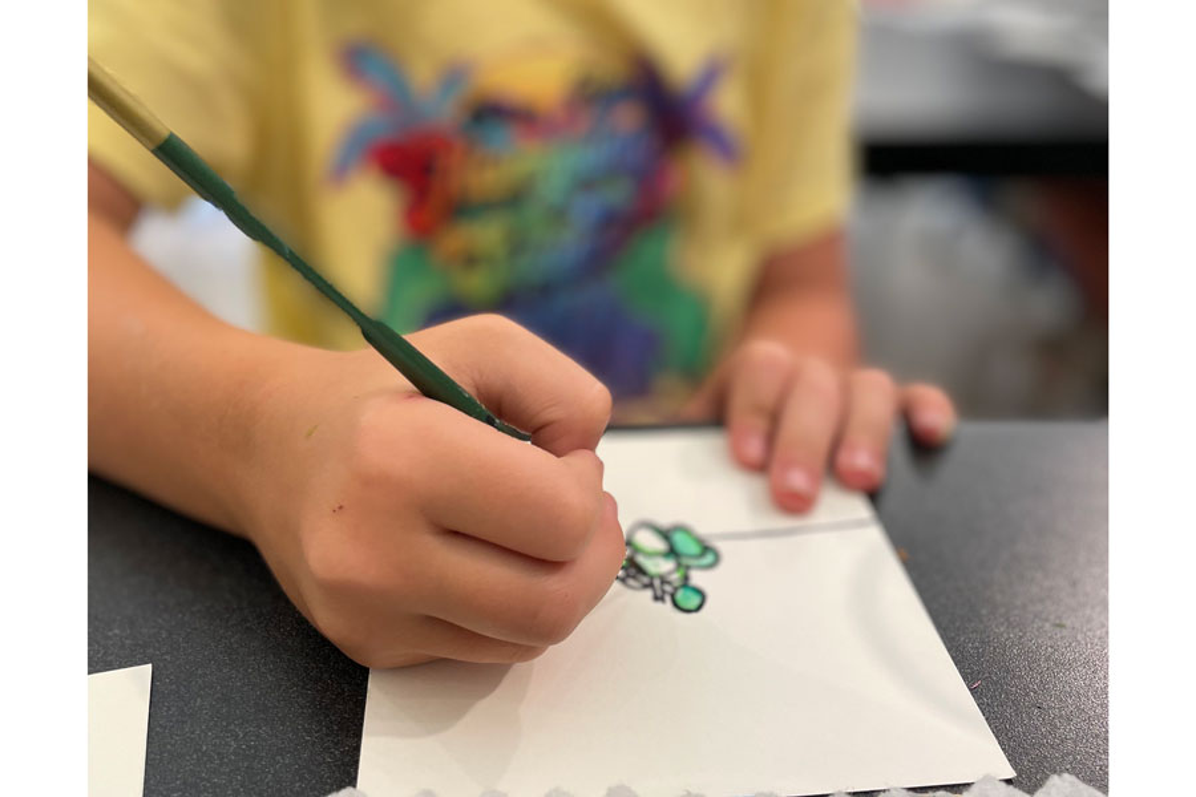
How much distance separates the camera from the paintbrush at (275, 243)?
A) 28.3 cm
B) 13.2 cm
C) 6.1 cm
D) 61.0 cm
A)
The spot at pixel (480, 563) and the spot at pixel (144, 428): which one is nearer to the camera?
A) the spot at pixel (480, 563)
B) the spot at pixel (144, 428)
A)
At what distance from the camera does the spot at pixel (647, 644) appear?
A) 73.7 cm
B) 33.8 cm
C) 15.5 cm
B)
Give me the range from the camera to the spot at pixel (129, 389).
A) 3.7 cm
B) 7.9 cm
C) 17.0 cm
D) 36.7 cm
D)
